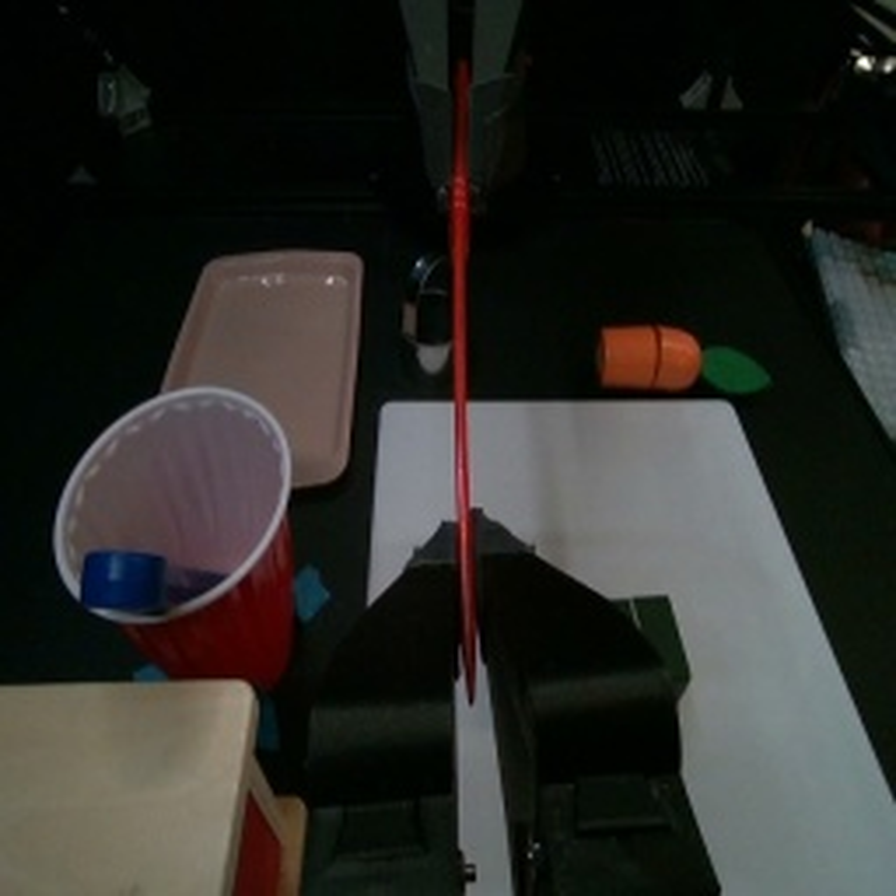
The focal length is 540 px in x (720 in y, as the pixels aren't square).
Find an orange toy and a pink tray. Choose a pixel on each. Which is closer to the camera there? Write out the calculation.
Orange toy: at (642, 355), depth ≈ 43.2 cm
Pink tray: at (281, 334), depth ≈ 49.8 cm
Compare the depths: 43.2 < 49.8
Answer: orange toy
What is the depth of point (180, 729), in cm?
19.8
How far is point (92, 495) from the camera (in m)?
0.262
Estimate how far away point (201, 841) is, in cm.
17.9
